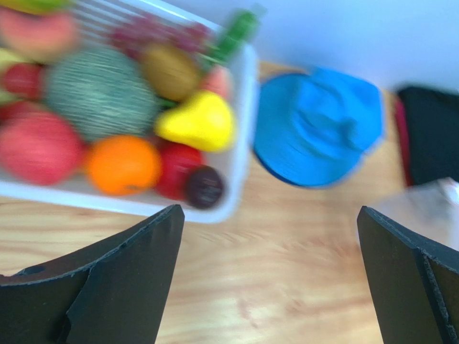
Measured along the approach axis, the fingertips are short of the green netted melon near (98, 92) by 18.3 cm.
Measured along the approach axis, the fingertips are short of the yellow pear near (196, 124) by 19.2 cm.
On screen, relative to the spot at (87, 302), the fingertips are higher.
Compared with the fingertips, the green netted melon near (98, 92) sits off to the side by 17.7 cm left.
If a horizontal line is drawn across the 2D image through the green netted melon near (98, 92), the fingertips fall below it.
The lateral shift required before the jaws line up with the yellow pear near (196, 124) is 8.8 cm left.
